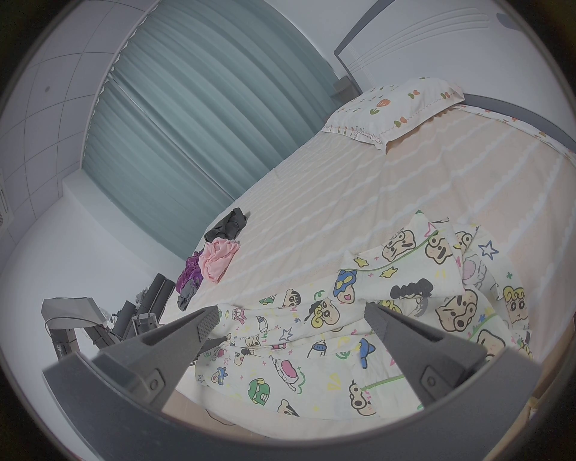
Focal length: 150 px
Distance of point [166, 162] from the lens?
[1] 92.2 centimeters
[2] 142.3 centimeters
2
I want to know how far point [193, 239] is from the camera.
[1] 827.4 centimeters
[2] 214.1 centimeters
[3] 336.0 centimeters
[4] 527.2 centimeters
2
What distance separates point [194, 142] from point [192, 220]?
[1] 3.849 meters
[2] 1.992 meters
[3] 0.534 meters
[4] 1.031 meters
4
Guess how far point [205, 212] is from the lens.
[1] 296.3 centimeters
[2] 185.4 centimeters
2
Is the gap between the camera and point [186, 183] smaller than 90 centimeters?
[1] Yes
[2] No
2
